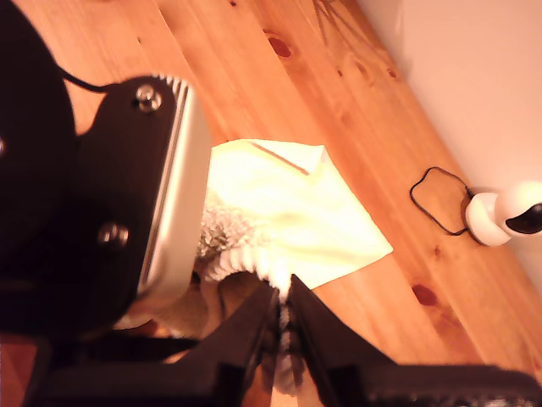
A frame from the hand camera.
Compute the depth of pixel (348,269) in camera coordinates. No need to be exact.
It's about 48 centimetres away.
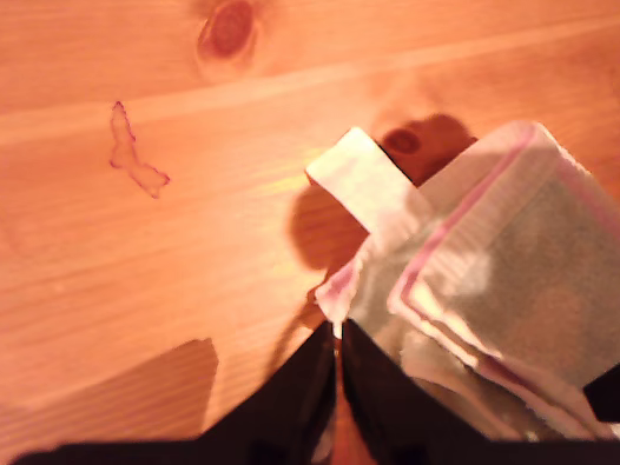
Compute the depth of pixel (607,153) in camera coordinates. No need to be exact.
It's about 25 centimetres away.
